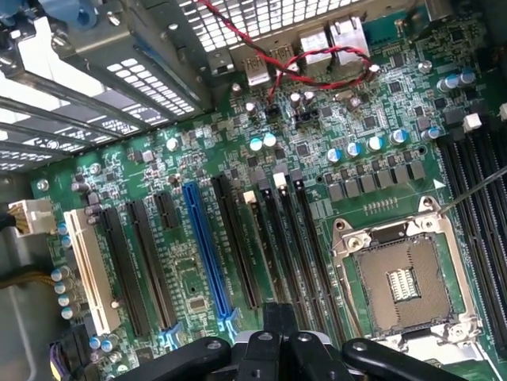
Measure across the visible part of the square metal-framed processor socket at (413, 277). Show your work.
Actual span ≈ 7.8 cm
Edges: (342, 296), (463, 265)
Apparent span = √((463 - 342)² + (296 - 265)²) = 125 px
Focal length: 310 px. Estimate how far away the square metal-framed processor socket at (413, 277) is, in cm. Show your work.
Distance from the camera = focal length · actual span / apparent span = 310 · 7.8 / 125 = 19.3 cm
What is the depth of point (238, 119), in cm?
20.9
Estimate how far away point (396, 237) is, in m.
0.20
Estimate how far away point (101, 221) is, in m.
0.21
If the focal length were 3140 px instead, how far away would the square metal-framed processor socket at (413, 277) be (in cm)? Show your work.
Distance from the camera = focal length · actual span / apparent span = 3140 · 7.8 / 125 = 195.9 cm
